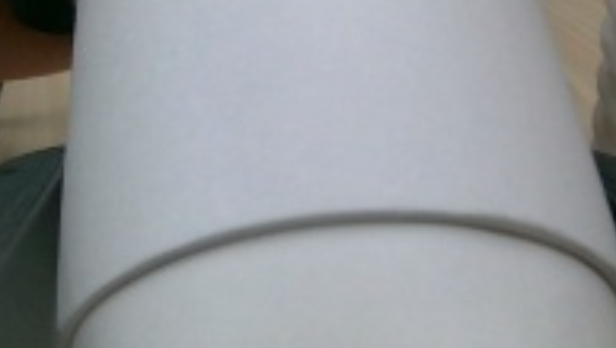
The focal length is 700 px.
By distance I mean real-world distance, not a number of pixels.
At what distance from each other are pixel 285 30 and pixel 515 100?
0.076 feet

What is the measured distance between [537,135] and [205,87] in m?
0.032

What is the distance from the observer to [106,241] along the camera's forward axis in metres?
0.061

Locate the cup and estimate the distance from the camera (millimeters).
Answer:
(314, 164), 57 millimeters

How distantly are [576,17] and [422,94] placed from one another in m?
0.322

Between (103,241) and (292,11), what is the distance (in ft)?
0.090

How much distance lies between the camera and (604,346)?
0.060 meters

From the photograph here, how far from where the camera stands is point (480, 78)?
6.7 centimetres

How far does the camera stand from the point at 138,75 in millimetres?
68

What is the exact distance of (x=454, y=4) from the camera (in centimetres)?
7.1

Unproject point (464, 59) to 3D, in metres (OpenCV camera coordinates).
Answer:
(0.015, -0.011, 0.067)

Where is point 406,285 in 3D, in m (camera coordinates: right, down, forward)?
(0.007, 0.008, 0.053)

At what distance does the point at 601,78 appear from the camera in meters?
0.177

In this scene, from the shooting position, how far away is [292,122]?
59 millimetres

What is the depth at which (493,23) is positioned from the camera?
0.073 meters
